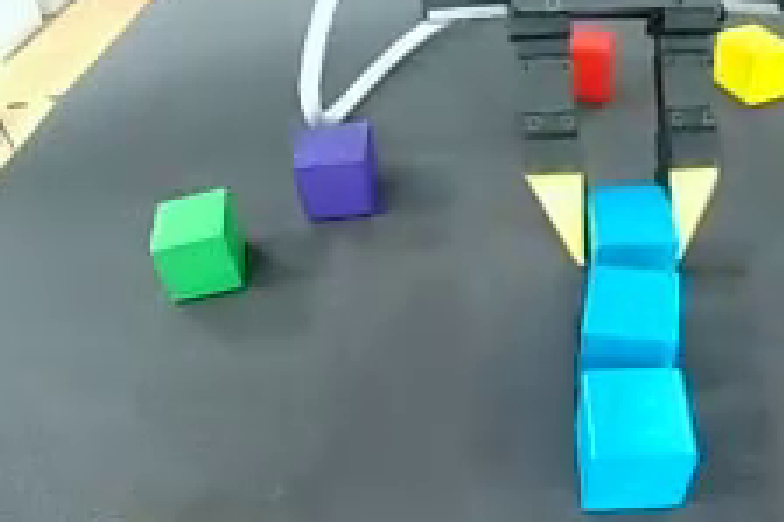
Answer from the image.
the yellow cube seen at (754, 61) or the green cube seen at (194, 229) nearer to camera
It looks like the green cube is nearer.

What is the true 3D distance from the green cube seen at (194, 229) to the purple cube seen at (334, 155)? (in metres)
Around 0.064 m, point to point.

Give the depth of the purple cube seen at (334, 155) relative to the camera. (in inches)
Close to 11.4 in.

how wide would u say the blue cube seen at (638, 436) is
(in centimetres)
The blue cube seen at (638, 436): about 3.2 cm.

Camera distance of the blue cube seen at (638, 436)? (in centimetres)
Somewhere near 19.5 cm.

